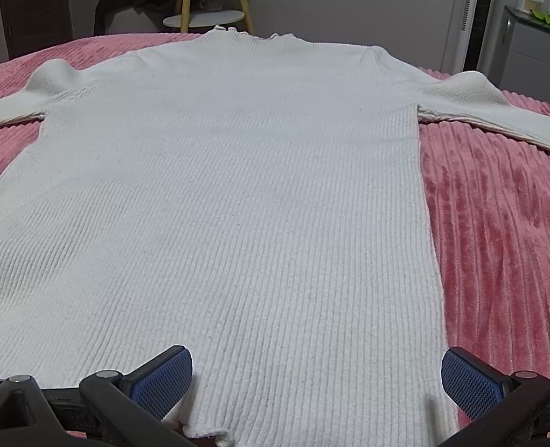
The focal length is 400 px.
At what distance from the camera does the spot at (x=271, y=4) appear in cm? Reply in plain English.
I'd estimate 183.1 cm.
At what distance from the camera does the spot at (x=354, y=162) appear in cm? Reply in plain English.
I'd estimate 30.2 cm.
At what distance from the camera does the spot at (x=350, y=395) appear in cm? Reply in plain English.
I'd estimate 16.5 cm.
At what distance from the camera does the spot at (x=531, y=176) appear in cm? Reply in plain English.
I'd estimate 30.1 cm.
